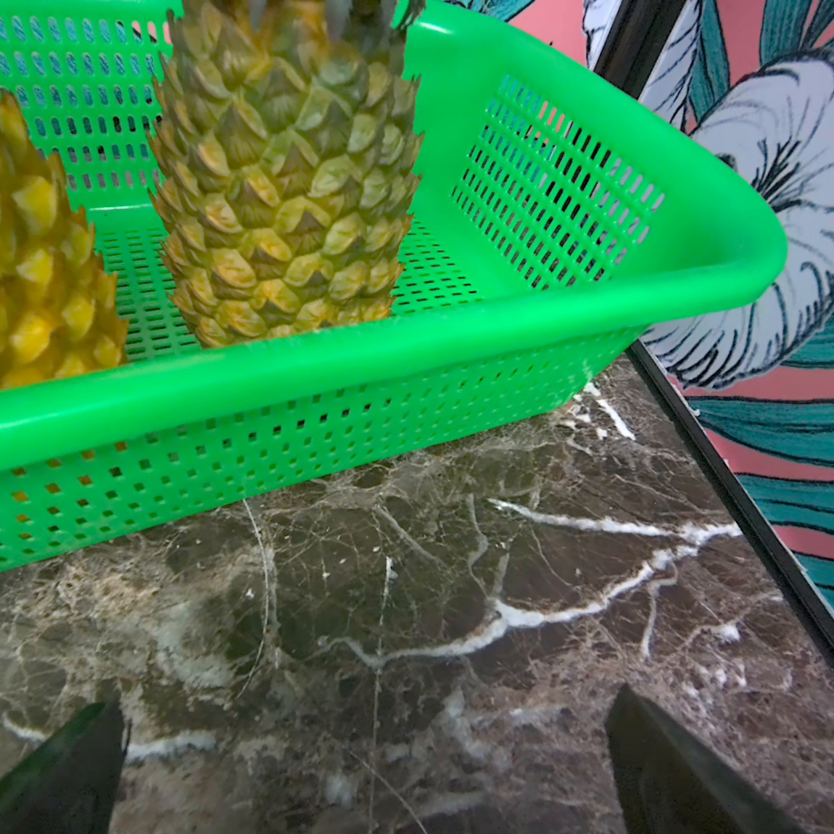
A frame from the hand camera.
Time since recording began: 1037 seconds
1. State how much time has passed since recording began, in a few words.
1037 seconds
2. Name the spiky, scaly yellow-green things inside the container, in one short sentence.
They are pineapples.
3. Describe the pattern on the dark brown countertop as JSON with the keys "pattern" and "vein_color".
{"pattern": "marbled", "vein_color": "white"}
4. Does the TCP fall short of the basket at 196,407 after 1 cm along its heading? Reply YES or NO.
YES
5. Which way and how far, horizontally and vertically, to line the fingers up with the basket at 196,407?
left: 3.2 cm; up: 5.2 cm
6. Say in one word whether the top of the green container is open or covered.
Open
